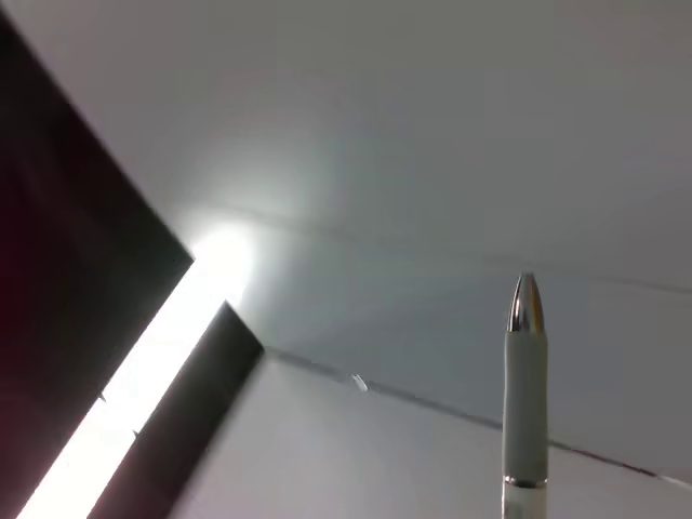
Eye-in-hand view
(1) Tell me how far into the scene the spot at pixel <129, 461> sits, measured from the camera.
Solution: 3343 mm
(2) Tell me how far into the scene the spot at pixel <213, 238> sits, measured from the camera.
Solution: 965 mm
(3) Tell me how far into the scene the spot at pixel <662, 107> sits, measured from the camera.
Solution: 425 mm
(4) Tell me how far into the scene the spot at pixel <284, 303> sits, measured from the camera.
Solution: 1020 mm
